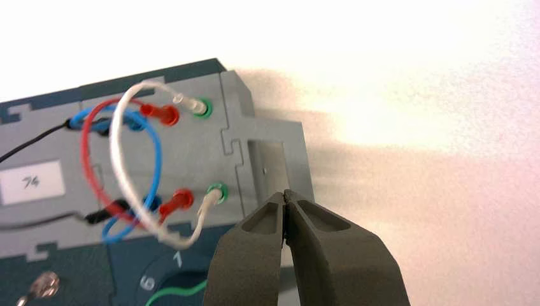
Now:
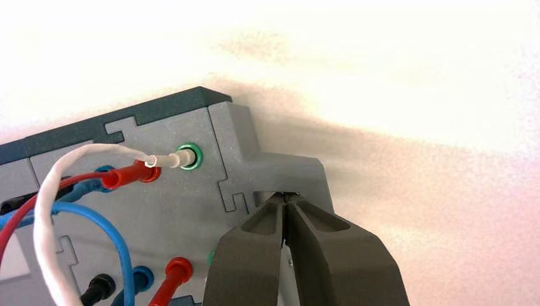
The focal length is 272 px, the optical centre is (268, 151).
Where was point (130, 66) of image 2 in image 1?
[134, 49]
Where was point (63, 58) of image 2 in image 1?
[81, 50]
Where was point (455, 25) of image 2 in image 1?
out of view
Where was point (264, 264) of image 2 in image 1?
on the gripper
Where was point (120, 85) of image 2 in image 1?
[126, 65]
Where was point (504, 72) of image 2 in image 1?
[425, 14]
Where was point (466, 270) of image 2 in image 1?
[430, 181]
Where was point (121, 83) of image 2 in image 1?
[127, 63]
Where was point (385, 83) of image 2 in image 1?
[334, 34]
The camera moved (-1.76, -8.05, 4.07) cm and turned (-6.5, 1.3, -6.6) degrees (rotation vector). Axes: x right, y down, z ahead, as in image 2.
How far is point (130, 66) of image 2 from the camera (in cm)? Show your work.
Same point in image 1: (134, 49)
Lens distortion: small
Without the rotation = (134, 49) rotated by (6.5, -1.3, 6.6) degrees = (134, -6)
Shift in y = -6 - 66 = -72 px
Pixels from centre = -6 - 151 = -157 px
Depth = (focal length · move down - pixels from centre · move ahead) / shift = (272 · (-8.05) - (-157) · 4.07) / (-72) = (-2189.6 - (-638.99)) / (-72) = -1550.61 / (-72) = 21.5 cm
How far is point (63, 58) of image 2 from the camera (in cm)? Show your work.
Same point in image 1: (81, 50)
Lens distortion: small
Without the rotation = (81, 50) rotated by (6.5, -1.3, 6.6) degrees = (77, -12)
Shift in y = -12 - 58 = -70 px
Pixels from centre = -12 - 151 = -163 px
Depth = (focal length · move down - pixels from centre · move ahead) / shift = (272 · (-8.05) - (-163) · 4.07) / (-70) = (-2189.6 - (-663.41)) / (-70) = -1526.19 / (-70) = 21.8 cm
